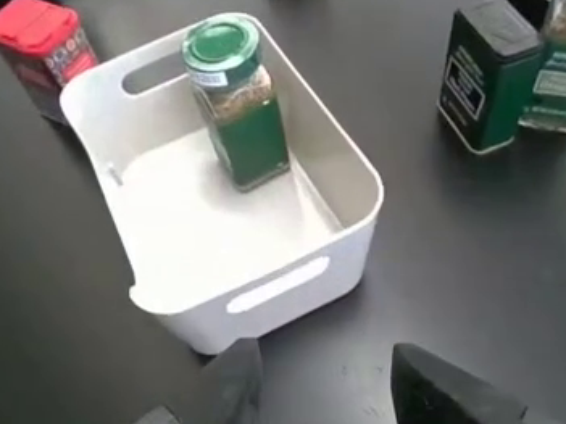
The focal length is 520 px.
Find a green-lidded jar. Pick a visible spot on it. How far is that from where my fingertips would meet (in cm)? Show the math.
Where the fingertips would meet: pixel (327, 359), depth ≈ 10.9 cm
Green-lidded jar: pixel (236, 97), depth ≈ 29.9 cm
Ahead = object depth - fingertip depth = 29.9 - 10.9 = 19.0 cm
Right of the fingertips ≈ -3.4 cm
Down from the fingertips ≈ -11.8 cm
Total distance = √(ahead² + right² + down²) = √(19.0² + (-3.4)² + (-11.8)²) = 22.6 cm
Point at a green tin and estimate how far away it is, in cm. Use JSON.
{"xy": [494, 50], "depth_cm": 29.8}
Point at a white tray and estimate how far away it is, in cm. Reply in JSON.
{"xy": [247, 258], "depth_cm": 34.1}
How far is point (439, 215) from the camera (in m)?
0.342
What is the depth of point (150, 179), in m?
0.386
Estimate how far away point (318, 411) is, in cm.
28.9
